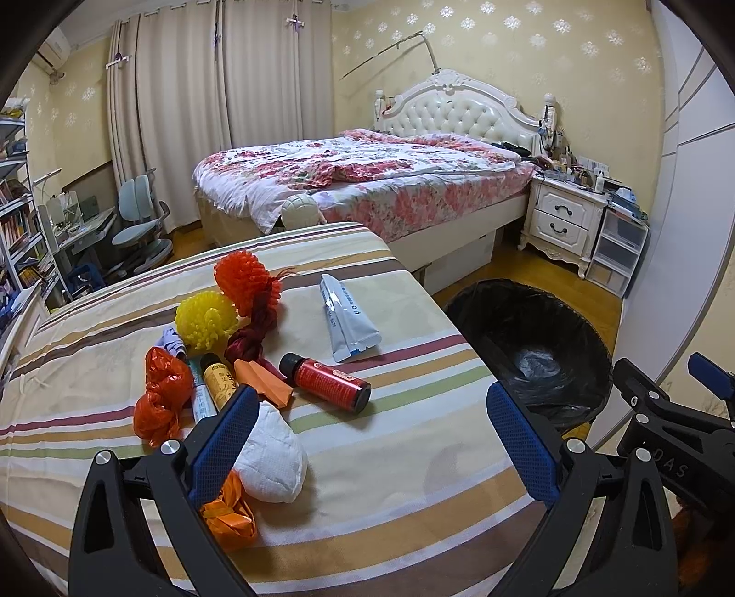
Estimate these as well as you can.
### Printing this photo line by line beginning at the top, would the flat white tube start printing earlier than the white wad?
Yes.

### Suppose someone insists the flat white tube is not farther from the camera than the white wad. Are they right or wrong?
Wrong.

### If this were one lens of a stereo pair, which would show the larger disparity between left and right images: the yellow bottle seen at [218, 378] or the orange wrapper?
The orange wrapper.

### Does `assert z(the flat white tube) >= z(the orange wrapper)` pass, with z the distance along the camera's optical axis?
Yes.

### Between the yellow bottle seen at [218, 378] and the red bottle seen at [329, 381], which has the smaller pixel column number, counting from the image's left edge: the red bottle seen at [329, 381] or the yellow bottle seen at [218, 378]?
The yellow bottle.

### If the flat white tube tows the yellow bottle seen at [218, 378] behind it, which way is the pair heading in the image, right or left?
Right.

